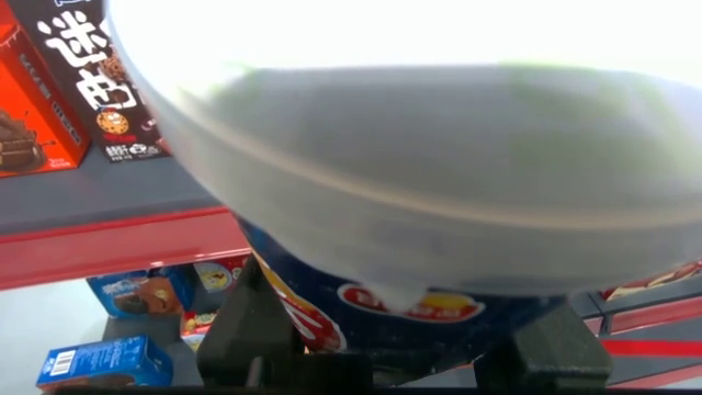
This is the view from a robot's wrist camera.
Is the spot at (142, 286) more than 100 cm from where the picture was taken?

No.

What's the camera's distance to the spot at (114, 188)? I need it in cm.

Approximately 27.7 cm.

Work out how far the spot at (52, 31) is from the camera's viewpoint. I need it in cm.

I'd say 22.2 cm.

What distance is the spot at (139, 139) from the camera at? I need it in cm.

28.4 cm from the camera.

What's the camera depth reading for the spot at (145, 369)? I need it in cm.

49.7 cm or so.

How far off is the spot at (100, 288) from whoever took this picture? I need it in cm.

The depth is 57.5 cm.

